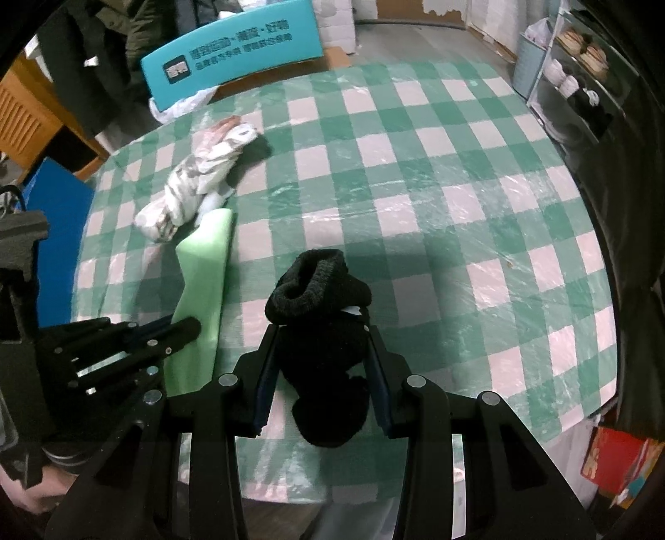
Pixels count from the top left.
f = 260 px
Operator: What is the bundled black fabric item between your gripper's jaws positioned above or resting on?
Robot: It is over the table with the checked covering.
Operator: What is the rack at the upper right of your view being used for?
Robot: Storing shoes
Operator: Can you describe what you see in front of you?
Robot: Black gripper jaws are around a bundled black fabric item over a table with a green and white checked cover, with a light green fabric item and a crumpled whitish bundle nearby.
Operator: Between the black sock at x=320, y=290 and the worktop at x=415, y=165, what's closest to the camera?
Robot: The black sock.
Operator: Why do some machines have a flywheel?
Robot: A flywheel stores rotational energy and helps keep the machine's speed steady.
